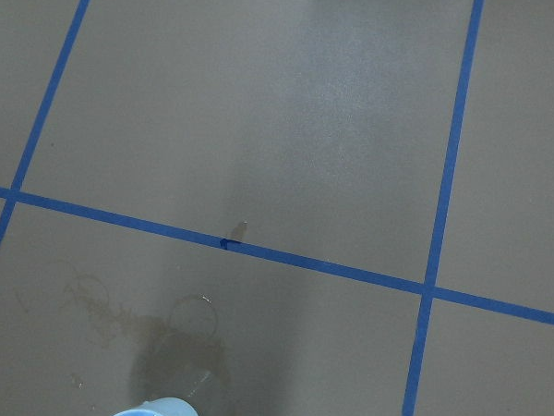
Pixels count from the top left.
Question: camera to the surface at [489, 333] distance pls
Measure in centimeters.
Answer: 37.6 cm

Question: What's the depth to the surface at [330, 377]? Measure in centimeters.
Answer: 37.3 cm

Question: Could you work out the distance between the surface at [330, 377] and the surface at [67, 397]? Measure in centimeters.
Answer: 23.2 cm

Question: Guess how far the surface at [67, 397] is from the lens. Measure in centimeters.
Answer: 37.5 cm

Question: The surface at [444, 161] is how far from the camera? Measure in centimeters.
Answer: 40.7 cm

